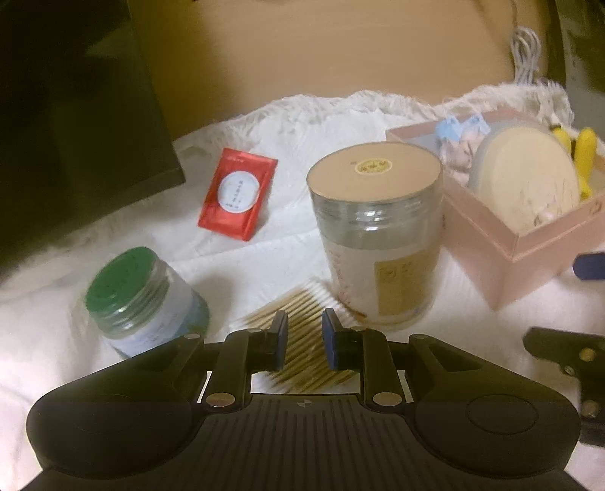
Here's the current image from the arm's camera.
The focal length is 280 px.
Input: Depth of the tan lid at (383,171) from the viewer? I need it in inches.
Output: Somewhere near 5.5 in.
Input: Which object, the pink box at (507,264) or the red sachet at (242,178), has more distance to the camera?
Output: The more distant is the red sachet.
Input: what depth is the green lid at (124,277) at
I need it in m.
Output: I'd say 0.175 m.
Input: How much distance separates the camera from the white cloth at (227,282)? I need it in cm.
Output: 26.4 cm, roughly.
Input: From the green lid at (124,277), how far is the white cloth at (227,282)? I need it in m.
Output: 0.106 m
